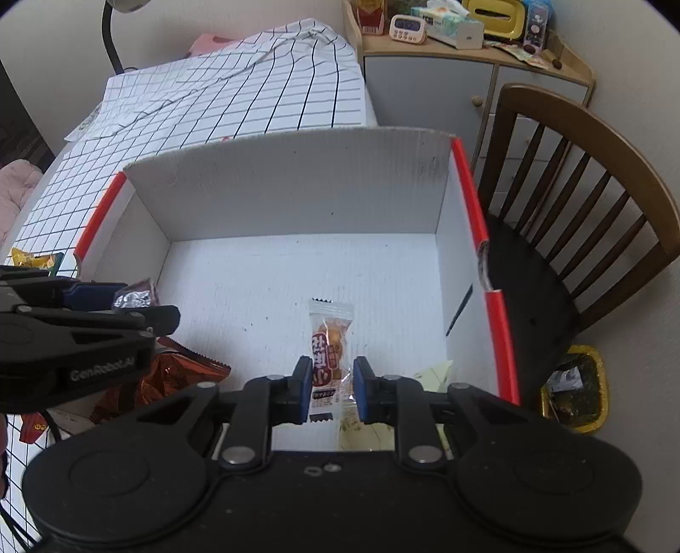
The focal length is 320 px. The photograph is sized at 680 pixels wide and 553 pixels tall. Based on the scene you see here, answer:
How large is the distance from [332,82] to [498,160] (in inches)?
15.08

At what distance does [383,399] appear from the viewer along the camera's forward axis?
0.306 feet

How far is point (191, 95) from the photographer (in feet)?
1.70

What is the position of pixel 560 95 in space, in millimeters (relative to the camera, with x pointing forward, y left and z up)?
(374, -404, 347)

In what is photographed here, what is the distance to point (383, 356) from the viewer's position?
228 mm

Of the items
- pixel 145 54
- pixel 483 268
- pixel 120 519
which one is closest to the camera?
pixel 120 519

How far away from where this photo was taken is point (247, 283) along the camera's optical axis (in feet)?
0.89

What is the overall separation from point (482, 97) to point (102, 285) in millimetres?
752

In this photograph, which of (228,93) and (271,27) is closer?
(228,93)

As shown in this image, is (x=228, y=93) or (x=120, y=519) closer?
(x=120, y=519)

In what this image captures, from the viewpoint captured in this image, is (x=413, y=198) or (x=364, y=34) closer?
(x=413, y=198)

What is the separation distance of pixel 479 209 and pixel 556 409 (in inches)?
34.50

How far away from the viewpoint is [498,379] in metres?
0.12

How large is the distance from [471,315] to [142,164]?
10.68 inches

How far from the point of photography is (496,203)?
755mm

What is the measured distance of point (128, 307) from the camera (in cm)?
15.5

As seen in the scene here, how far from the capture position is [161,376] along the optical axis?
18.3 cm

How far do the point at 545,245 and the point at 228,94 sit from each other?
31.07 inches

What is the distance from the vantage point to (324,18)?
634 millimetres

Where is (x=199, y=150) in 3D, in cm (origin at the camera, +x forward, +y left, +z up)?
(21.0, 10.3, 10.7)

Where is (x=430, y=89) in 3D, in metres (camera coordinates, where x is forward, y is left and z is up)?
(0.549, -0.203, 0.424)

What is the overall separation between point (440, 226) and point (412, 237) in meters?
0.03

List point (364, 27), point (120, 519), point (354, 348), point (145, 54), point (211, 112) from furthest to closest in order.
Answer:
point (145, 54)
point (364, 27)
point (211, 112)
point (354, 348)
point (120, 519)
